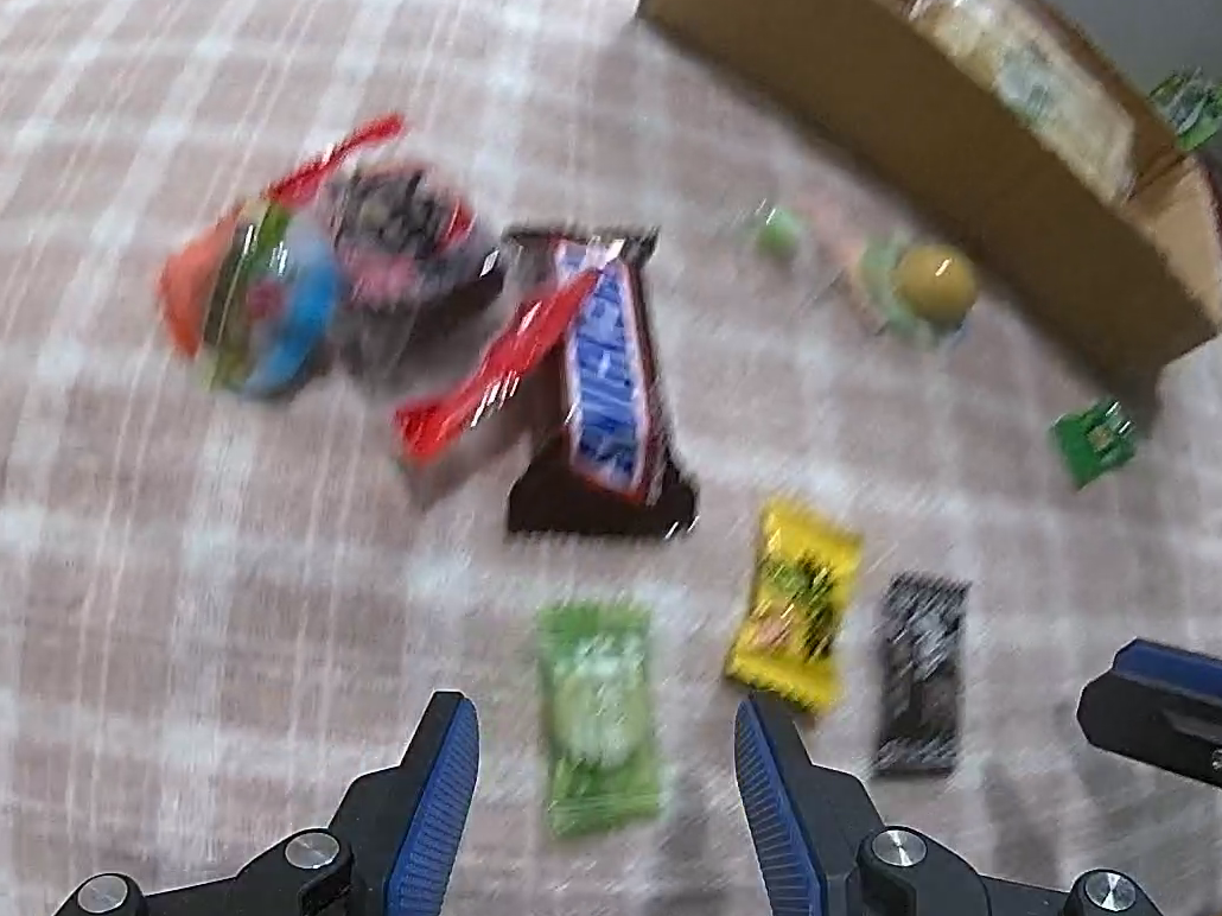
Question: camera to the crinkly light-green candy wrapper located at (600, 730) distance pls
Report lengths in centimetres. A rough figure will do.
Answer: 15 centimetres

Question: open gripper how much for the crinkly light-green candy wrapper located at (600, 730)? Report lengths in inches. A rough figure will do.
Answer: 1 inch

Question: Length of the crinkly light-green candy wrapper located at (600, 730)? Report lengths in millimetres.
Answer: 50 millimetres

